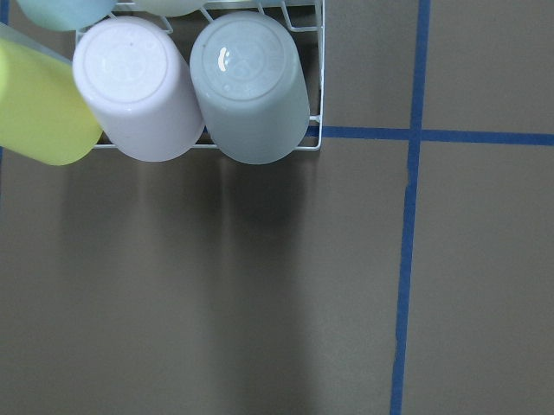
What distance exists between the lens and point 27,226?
0.392 m

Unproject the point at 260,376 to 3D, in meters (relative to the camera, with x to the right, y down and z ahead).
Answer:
(-0.016, 0.158, 0.369)

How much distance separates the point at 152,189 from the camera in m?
0.377

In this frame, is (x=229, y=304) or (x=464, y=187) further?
(x=229, y=304)

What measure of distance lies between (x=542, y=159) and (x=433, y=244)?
0.378ft

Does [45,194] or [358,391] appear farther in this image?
[45,194]

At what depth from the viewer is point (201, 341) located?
1.229 ft

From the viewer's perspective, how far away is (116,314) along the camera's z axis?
1.257 feet

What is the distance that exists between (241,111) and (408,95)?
0.655ft

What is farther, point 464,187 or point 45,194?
point 45,194

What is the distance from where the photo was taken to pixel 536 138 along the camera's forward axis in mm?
339

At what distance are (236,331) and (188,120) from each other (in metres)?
0.207

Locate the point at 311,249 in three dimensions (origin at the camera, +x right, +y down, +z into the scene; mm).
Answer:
(30, 39, 362)

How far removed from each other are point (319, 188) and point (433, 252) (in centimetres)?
11.3

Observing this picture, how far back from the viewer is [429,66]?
0.347 meters

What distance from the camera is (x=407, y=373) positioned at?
1.165ft

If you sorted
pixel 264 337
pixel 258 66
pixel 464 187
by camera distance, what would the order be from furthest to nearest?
pixel 264 337 → pixel 464 187 → pixel 258 66

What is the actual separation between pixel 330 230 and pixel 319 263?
0.102ft

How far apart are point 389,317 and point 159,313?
212 millimetres

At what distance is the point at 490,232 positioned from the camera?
0.345 m

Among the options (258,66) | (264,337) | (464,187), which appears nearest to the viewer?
(258,66)

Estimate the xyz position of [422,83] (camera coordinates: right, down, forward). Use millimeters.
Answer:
(126, -107, 348)

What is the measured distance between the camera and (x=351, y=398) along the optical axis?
361 mm
